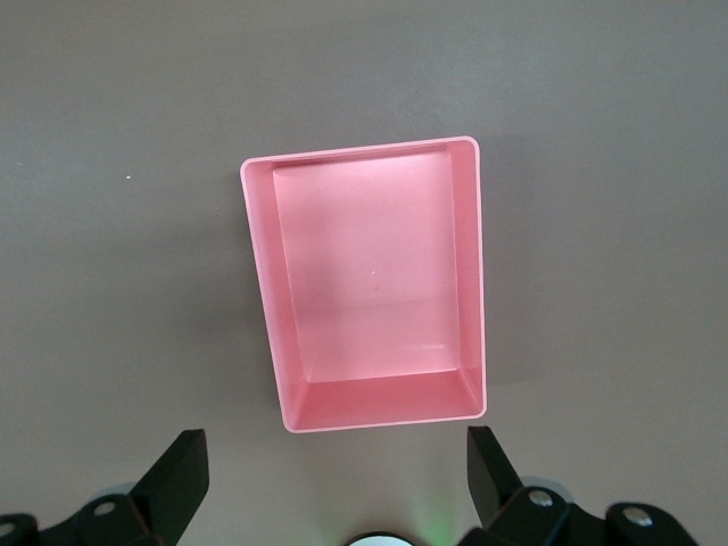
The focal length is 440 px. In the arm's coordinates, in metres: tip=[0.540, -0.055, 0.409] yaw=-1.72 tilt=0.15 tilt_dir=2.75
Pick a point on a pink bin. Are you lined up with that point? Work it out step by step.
Pink bin: pixel (365, 233)
Going straight down, the gripper lands at: (365, 237)
Error right in the image ≈ 0.000 m
Error up in the image ≈ 0.005 m
Image right, in the arm's axes = (cos(yaw), sin(yaw)) = (cos(-1.72), sin(-1.72)) = (-0.149, -0.989)
Image up, in the arm's axes = (-sin(yaw), cos(yaw)) = (0.989, -0.149)
Move = error right × image right + error up × image up = 0.000 × (-0.149, -0.989) + 0.005 × (0.989, -0.149) = (0.005, -0.001) m
Goal = tip + move = (0.540, -0.055) + (0.005, -0.001) = (0.545, -0.056) m
Length of the move = √(0.005² + (-0.001)²) = 0.005 m
Lined up (within 0.02 m)? 0.005 < 0.02, so yes
